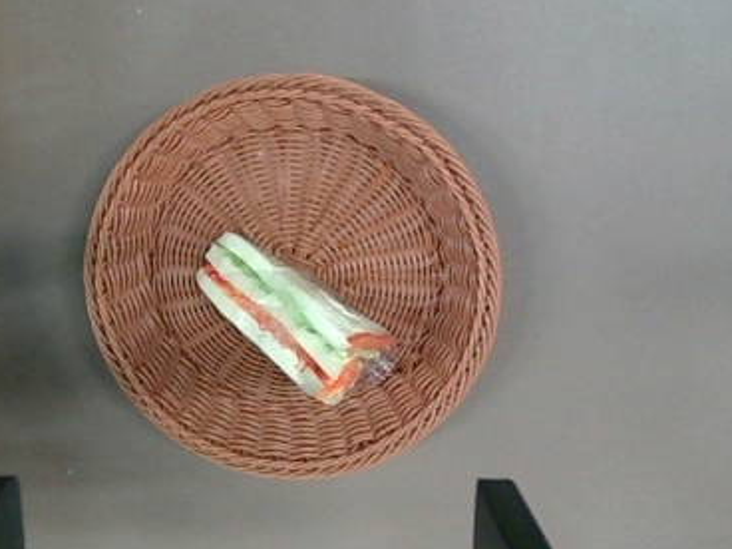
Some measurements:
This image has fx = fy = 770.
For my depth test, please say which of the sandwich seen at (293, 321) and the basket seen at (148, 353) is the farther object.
the basket
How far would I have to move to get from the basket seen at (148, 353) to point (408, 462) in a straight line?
0.226 meters
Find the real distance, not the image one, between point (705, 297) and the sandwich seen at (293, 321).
0.317 meters
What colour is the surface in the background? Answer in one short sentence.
The surface is grey.
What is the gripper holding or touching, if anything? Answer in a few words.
Nothing, it's empty.
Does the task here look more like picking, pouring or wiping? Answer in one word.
Picking
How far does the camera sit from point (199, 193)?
0.563 meters
